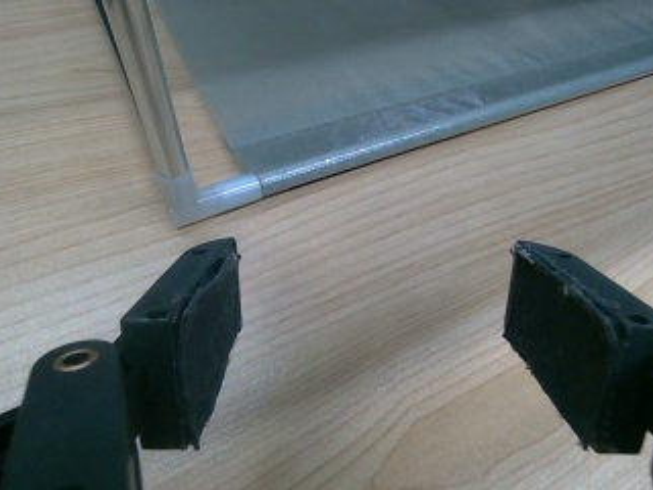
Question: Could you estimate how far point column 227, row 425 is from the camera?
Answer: About 13.3 cm.

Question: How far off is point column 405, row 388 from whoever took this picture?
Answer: About 14.4 cm.

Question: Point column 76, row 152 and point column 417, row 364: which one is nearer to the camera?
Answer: Point column 417, row 364.

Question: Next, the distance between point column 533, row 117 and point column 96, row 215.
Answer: About 21.2 cm.

